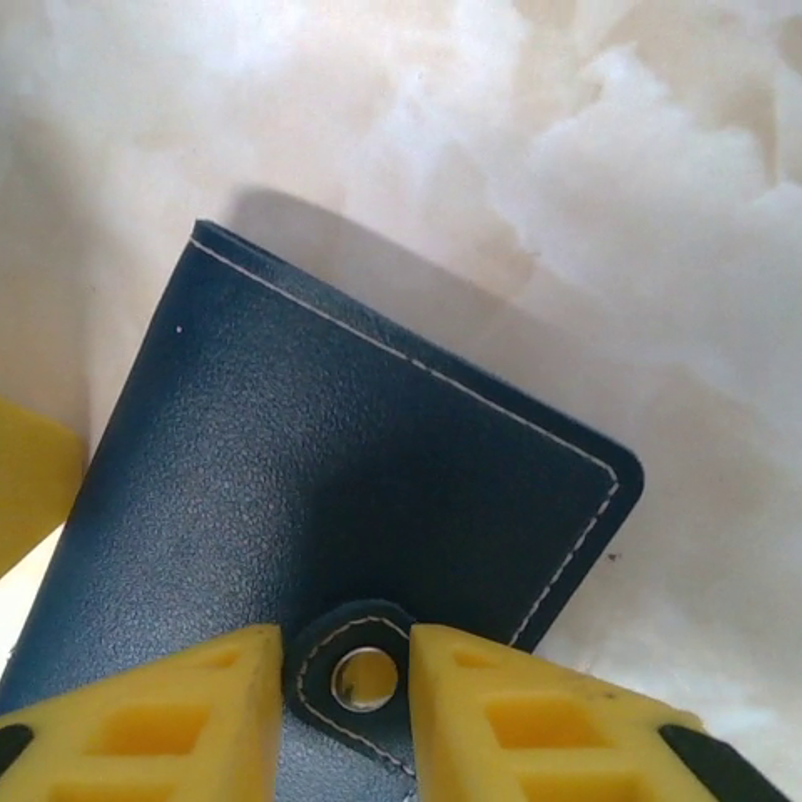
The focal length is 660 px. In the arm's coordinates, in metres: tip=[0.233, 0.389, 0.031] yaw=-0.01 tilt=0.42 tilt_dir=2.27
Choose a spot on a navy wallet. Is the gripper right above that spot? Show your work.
Navy wallet: at (311, 472)
Going straight down, the gripper lands at: (347, 655)
Offset right in the image ≈ -0.006 m
Offset up in the image ≈ 0.025 m
Image right, in the arm's axes = (cos(yaw), sin(yaw)) = (cos(-0.01), sin(-0.01)) = (1.000, -0.010)
Image up, in the arm's axes = (-sin(yaw), cos(yaw)) = (0.010, 1.000)
Move = offset right × image right + offset up × image up = -0.006 × (1.000, -0.010) + 0.025 × (0.010, 1.000) = (-0.006, 0.025) m
New position = tip + move = (0.233, 0.389) + (-0.006, 0.025) = (0.227, 0.414) m
Length of the move = √((-0.006)² + 0.025²) = 0.026 m
Lined up (within 0.02 m)? 0.026 ≥ 0.02, so no
